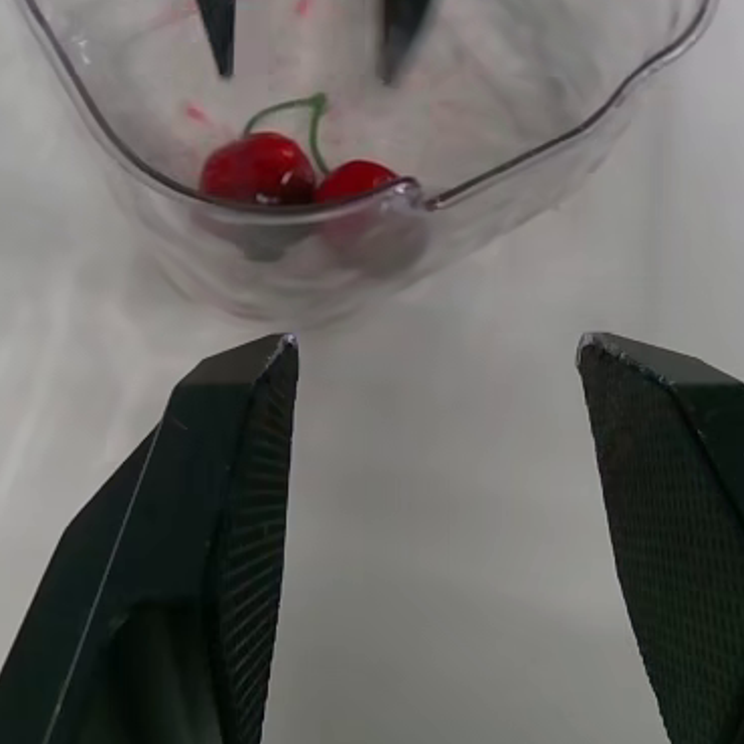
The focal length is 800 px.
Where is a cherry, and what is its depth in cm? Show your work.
Location: (265, 168)
Endpoints: (204, 168), (313, 168)
Span in the image = 313 - 204 = 109 px
Real span: about 2.9 cm
Distance from the camera = focal length * real span / span in the image = 800 * 2.9 / 109 = 21.3 cm
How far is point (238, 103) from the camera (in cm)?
24.5
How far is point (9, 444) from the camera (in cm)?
19.5
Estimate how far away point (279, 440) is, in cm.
8.7
